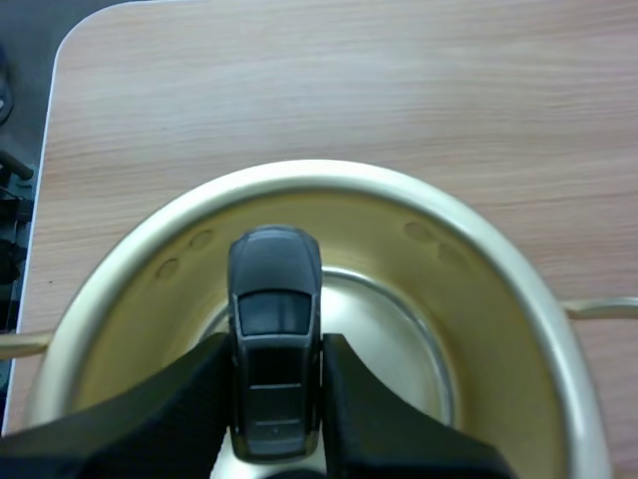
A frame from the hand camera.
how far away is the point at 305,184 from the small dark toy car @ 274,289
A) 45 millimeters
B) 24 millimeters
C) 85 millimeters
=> A)
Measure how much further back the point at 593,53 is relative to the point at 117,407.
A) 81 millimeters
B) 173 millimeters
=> B)
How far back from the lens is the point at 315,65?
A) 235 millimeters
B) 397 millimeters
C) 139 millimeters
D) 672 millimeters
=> A)
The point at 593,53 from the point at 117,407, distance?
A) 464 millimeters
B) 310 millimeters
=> B)
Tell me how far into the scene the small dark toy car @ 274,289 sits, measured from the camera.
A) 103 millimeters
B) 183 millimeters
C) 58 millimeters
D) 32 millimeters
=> A)
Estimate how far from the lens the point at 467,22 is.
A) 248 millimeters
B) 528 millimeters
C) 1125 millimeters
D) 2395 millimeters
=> A)
